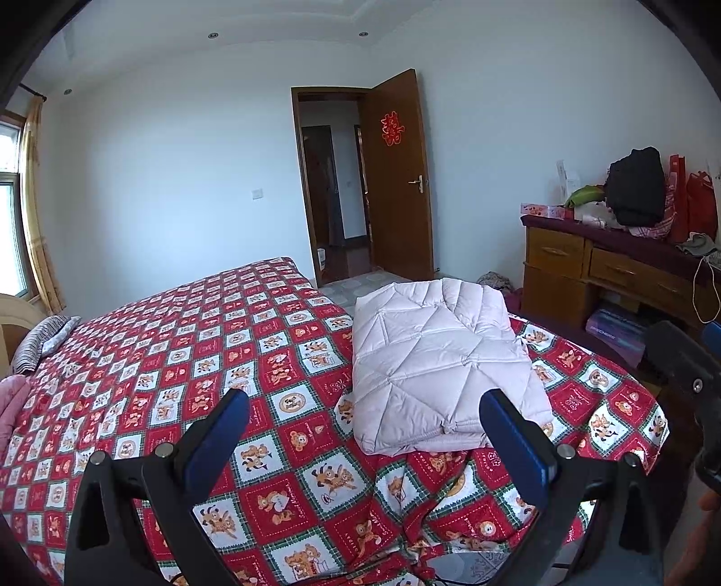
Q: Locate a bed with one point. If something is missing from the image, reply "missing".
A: x=180, y=351
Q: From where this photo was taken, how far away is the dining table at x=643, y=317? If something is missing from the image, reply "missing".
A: missing
